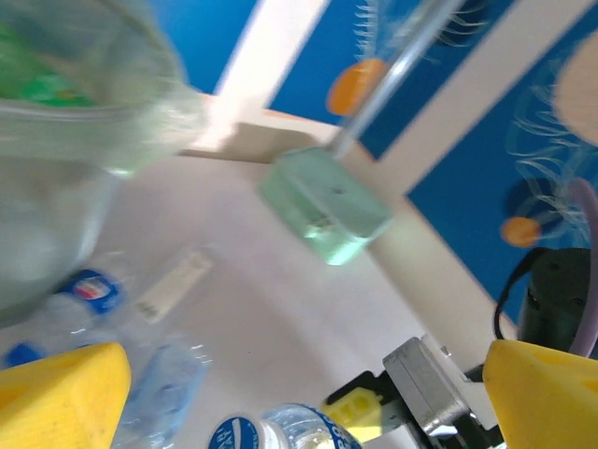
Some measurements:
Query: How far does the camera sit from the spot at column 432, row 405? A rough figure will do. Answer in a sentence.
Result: Relative to the camera, the spot at column 432, row 405 sits at a depth of 17 centimeters.
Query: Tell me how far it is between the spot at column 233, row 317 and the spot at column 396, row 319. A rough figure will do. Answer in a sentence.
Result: The segment joining the spot at column 233, row 317 and the spot at column 396, row 319 has a length of 37 centimeters.
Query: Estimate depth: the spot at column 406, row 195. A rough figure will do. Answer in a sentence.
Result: From the lens, the spot at column 406, row 195 is about 88 centimeters away.
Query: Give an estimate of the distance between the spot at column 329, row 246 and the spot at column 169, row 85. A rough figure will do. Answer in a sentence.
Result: A string stretched from the spot at column 329, row 246 to the spot at column 169, row 85 would measure 49 centimeters.
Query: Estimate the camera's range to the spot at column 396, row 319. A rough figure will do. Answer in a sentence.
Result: The estimated depth of the spot at column 396, row 319 from the camera is 75 centimeters.
